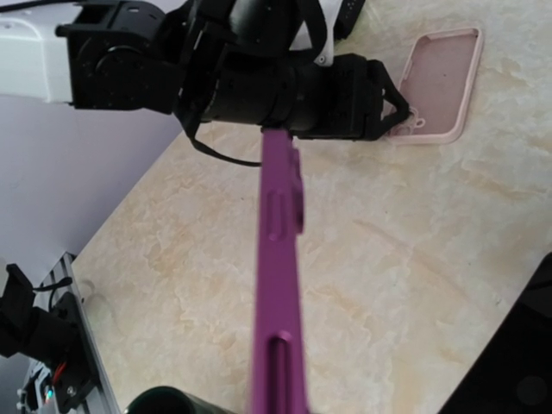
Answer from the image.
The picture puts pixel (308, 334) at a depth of 34 cm.
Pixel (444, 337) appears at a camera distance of 28 cm.
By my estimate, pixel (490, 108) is 36 cm from the camera.
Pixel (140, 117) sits 70 cm from the camera.
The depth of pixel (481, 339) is 26 cm.
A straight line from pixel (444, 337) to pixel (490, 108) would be 21 cm long.
